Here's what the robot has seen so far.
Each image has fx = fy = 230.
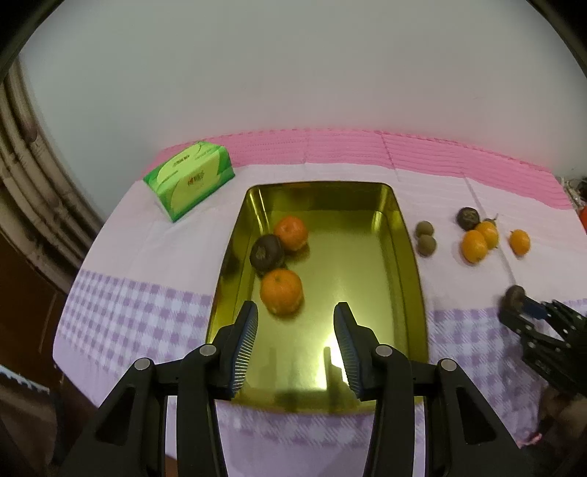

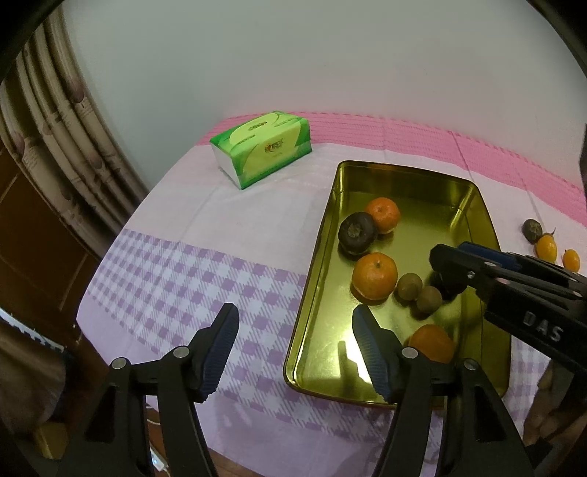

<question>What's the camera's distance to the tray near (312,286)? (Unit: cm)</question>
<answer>17.3</answer>
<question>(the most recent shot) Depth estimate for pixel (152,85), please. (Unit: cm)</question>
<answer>44.7</answer>
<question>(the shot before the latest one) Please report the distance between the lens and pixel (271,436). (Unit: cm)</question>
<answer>14.7</answer>
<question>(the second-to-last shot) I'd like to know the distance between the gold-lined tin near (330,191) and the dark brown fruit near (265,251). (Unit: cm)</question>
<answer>10.8</answer>
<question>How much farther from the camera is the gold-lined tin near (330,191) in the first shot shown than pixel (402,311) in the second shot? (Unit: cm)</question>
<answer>8.1</answer>
